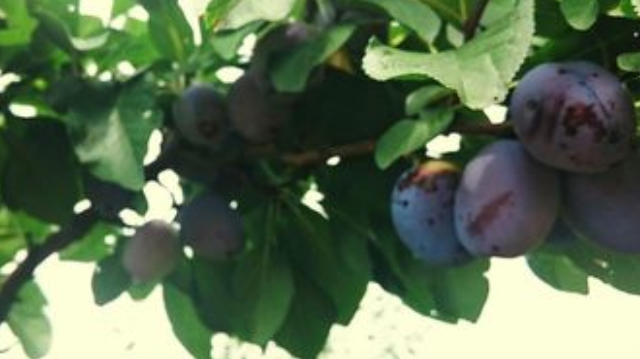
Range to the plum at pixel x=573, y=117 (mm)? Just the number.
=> 460
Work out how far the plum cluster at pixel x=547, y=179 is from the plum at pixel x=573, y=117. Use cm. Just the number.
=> 3.6
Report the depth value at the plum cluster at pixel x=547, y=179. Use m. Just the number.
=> 0.491
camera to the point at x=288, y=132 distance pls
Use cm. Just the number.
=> 62.3
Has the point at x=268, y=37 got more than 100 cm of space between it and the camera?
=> no
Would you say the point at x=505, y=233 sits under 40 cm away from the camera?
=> no
